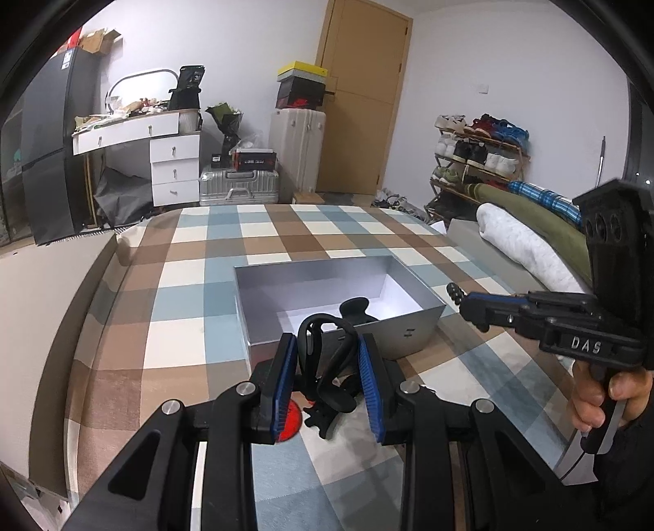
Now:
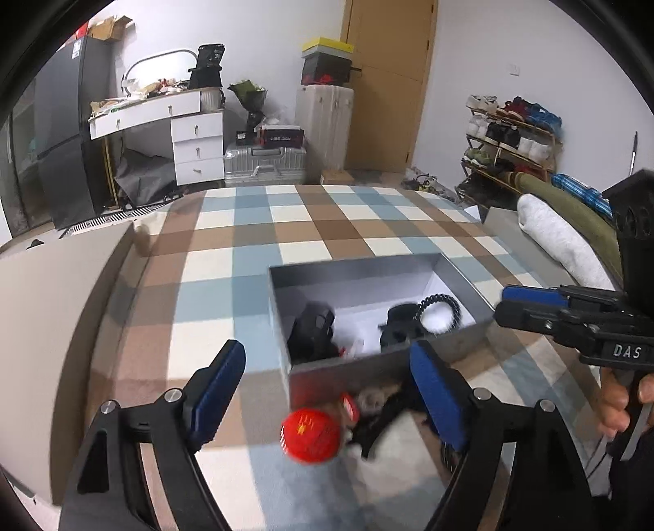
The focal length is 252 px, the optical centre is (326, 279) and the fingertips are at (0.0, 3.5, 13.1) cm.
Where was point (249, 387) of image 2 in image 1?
[216, 374]
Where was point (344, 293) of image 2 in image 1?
[304, 293]
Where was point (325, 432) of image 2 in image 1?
[284, 413]
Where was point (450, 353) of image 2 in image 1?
[402, 345]
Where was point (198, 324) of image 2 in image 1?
[173, 322]
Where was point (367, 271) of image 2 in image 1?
[324, 273]
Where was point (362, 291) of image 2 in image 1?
[320, 291]
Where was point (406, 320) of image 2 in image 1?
[358, 315]
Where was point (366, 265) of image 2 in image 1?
[322, 267]
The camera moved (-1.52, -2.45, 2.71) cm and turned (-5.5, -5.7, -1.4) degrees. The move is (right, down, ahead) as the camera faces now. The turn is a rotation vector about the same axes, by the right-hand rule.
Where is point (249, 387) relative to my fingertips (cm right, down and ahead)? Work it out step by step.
In image 1: (216, 374)
Lens distortion: large, but it has little effect on this depth
With the camera's turn undone = (216, 374) rotated by (5.5, 5.7, 1.4) degrees = (246, 342)
Shift in y = 342 - 387 = -45 px
Pixels from centre = 342 - 279 = 63 px
Depth = (focal length × move down - pixels from centre × move ahead) / shift = (252 × (-2.45) - 63 × 2.71) / (-45) = (-617.4 - 170.73) / (-45) = -788.13 / (-45) = 17.5 cm
Right of the camera ≈ -6.0 cm
Down from the camera ≈ 8.3 cm
From the fingertips = (right, down, depth) - fingertips = (-6.0, 8.3, 17.5) - (0.0, 3.5, 13.1) = (-6.0, 4.8, 4.4) cm
Between the fingers? no
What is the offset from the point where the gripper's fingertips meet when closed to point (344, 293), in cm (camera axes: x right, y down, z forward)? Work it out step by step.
In image 1: (304, 293)
Lens distortion: small
With the camera's turn undone = (304, 293) rotated by (5.5, 5.7, 1.4) degrees = (329, 269)
Shift in y = 269 - 293 = -24 px
Pixels from centre = 269 - 279 = -10 px
Depth = (focal length × move down - pixels from centre × move ahead) / shift = (252 × (-2.45) - (-10) × 2.71) / (-24) = (-617.4 - (-27.1)) / (-24) = -590.3 / (-24) = 24.6 cm
Right of the camera = (x - centre x) × depth / focal length = (344 - 326) × 24.6 / 252 = 1.8 cm
Down from the camera = (y - centre y) × depth / focal length = (293 - 279) × 24.6 / 252 = 1.4 cm
From the fingertips = (right, down, depth) - fingertips = (1.8, 1.4, 24.6) - (0.0, 3.5, 13.1) = (1.8, -2.1, 11.5) cm
Between the fingers? no
